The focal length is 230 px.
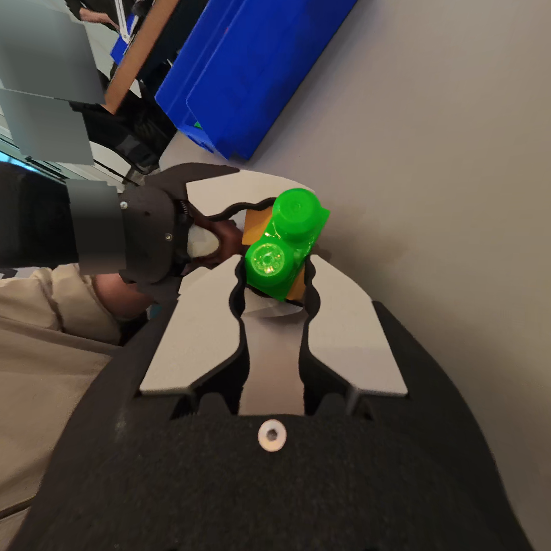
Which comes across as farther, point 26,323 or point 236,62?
point 26,323

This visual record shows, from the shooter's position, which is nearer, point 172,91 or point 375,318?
point 375,318

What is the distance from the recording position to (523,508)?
9.4cm

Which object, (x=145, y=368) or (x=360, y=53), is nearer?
(x=145, y=368)

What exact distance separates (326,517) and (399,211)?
0.579 feet

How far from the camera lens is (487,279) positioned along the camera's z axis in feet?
0.41

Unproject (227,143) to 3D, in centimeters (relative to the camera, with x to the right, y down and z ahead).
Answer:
(-6.2, -17.0, 29.8)

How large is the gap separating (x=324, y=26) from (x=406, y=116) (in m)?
0.20

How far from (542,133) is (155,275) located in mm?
257

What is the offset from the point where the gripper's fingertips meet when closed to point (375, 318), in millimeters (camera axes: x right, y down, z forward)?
(37, 25, -59)

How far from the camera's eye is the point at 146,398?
0.06 metres

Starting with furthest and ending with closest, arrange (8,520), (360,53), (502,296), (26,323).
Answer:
(26,323), (360,53), (8,520), (502,296)

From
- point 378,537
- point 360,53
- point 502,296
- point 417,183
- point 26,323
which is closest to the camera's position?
point 378,537

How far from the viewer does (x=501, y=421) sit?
0.11 metres

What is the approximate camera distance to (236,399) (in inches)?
7.89

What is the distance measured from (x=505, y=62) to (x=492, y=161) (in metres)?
0.08

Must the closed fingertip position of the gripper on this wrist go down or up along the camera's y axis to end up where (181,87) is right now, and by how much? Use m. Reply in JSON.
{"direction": "up", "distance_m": 0.314}

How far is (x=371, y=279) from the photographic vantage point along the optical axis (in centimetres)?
16.5

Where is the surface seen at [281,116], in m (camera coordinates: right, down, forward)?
(0.008, -0.217, 0.316)

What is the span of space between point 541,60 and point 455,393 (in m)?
0.22

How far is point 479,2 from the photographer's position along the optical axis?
0.18 m

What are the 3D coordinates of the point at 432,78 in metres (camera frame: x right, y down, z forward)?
(0.128, -0.161, 0.188)

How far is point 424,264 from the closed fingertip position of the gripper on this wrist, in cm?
9.6

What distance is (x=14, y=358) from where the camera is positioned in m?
0.28

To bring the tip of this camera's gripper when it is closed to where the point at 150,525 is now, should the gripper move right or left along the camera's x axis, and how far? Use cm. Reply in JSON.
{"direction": "left", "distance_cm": 2.0}

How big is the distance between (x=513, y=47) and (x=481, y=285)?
170 mm

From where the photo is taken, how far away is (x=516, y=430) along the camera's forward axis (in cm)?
10.2
